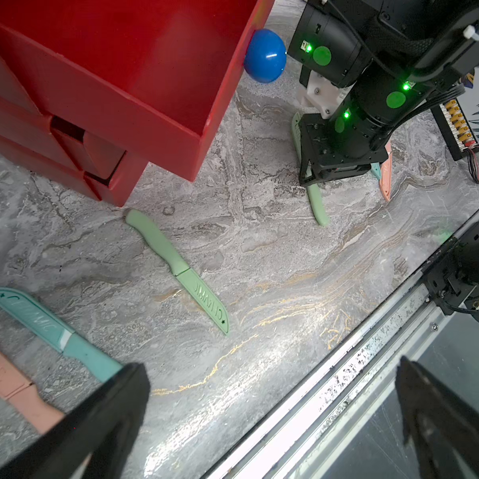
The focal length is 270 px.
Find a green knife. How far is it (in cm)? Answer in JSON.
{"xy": [137, 220], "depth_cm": 30.2}
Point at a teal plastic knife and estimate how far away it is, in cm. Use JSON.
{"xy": [14, 301], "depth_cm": 24.9}
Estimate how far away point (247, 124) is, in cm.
38.3
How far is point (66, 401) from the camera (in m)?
0.249
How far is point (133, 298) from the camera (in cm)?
28.7
